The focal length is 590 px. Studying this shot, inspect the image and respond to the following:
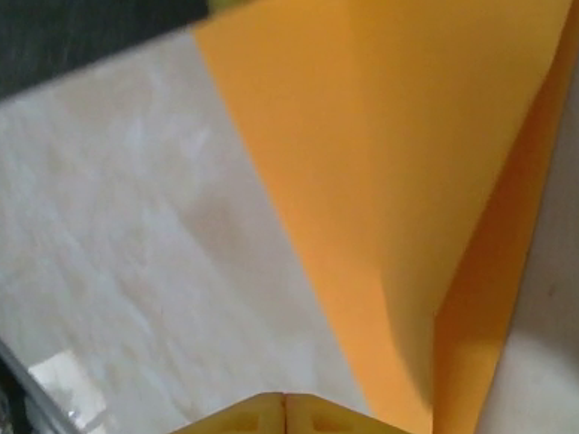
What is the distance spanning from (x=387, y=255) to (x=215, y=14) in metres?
0.061

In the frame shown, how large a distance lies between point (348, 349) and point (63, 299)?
0.168 meters

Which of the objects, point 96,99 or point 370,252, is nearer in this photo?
point 370,252

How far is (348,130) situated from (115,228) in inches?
4.43

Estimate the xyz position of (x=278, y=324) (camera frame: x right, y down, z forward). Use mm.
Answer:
(-3, 27, 150)

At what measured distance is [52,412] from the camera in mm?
328

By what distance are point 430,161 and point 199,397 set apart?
4.97 inches

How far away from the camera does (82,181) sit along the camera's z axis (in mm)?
208

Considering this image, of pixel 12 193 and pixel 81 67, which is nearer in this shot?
pixel 81 67

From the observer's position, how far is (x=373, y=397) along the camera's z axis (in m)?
0.133

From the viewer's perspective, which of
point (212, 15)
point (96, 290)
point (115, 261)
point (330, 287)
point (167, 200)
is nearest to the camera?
point (212, 15)

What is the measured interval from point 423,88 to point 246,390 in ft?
0.351

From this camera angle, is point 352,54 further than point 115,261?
No

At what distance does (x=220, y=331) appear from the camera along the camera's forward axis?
0.172 m

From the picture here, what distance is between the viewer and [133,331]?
0.705ft

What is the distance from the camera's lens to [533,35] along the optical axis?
84 millimetres

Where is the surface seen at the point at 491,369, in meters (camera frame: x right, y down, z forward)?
(0.037, 0.028, 0.107)

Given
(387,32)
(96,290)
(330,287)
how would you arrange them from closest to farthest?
1. (387,32)
2. (330,287)
3. (96,290)

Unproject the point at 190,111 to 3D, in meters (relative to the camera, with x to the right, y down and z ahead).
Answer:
(-0.025, -0.027, 0.149)

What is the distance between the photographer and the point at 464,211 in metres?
0.101

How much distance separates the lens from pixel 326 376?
0.143 m

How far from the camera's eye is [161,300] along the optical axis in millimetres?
192

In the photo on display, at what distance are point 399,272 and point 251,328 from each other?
0.058m
